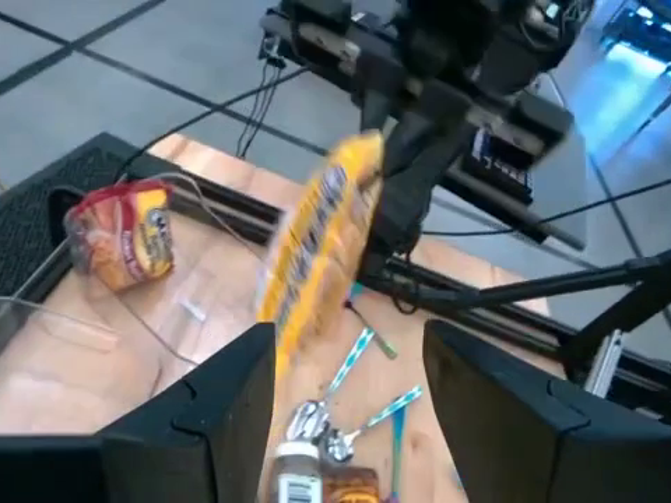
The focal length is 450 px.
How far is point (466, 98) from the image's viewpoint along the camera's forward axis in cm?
26.6

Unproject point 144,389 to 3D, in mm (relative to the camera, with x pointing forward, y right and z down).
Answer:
(465, -203, 146)

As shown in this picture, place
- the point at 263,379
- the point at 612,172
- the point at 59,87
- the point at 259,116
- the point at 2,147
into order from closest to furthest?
the point at 263,379 → the point at 2,147 → the point at 59,87 → the point at 259,116 → the point at 612,172

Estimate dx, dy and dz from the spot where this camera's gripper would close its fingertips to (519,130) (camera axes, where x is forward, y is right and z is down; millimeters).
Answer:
(169, 107, -93)

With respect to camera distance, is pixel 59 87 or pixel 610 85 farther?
pixel 610 85

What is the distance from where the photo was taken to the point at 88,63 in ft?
7.46

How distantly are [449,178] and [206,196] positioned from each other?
0.48 meters

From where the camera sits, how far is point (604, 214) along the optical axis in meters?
3.20

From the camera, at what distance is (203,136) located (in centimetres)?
220.6

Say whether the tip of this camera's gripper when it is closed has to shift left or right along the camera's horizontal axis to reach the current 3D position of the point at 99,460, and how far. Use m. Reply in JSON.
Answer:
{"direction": "left", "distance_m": 0.021}

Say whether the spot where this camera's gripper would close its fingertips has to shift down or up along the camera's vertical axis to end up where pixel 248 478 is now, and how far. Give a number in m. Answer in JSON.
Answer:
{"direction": "down", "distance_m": 0.020}

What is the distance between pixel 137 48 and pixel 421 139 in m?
2.80

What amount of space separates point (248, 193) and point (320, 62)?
0.44 metres

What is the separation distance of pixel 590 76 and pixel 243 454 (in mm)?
5706

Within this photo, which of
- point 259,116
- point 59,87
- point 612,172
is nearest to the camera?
point 59,87

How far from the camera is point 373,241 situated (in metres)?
0.66

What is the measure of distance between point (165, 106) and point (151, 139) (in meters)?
0.31

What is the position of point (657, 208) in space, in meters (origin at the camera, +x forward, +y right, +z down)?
(3.556, 2.418, -0.320)

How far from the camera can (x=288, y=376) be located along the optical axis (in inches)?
21.32

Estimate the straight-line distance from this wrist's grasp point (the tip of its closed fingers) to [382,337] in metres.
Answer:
0.55

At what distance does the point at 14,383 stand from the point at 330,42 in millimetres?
428

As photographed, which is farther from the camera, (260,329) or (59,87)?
(59,87)

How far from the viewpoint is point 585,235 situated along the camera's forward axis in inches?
35.77

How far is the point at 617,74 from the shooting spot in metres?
5.06

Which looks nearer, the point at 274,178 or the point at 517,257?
the point at 274,178

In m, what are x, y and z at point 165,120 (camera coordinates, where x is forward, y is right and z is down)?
(2.186, -0.842, -0.647)

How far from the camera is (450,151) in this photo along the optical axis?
0.61m
